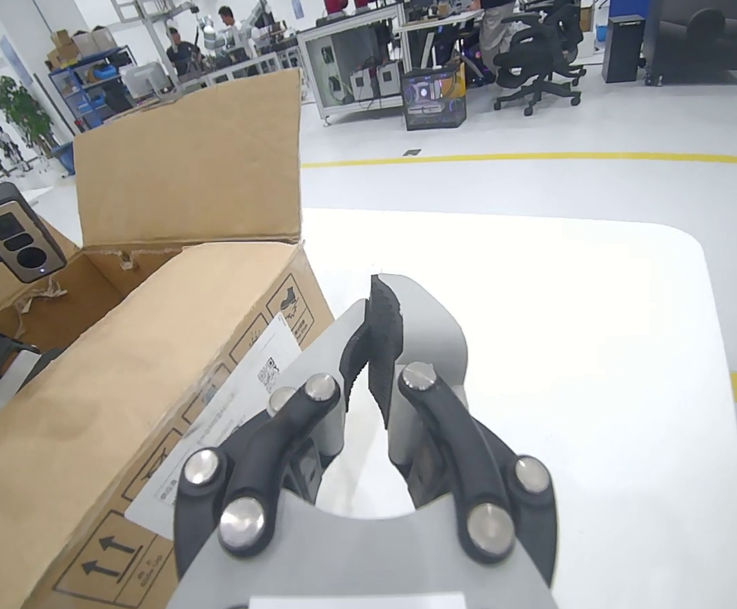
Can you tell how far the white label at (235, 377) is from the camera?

0.187 metres

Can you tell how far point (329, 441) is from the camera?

0.082 metres

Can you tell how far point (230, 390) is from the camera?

0.185 metres

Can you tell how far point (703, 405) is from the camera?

0.226 metres

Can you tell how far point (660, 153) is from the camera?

1.594 metres

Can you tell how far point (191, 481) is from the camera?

0.065 metres

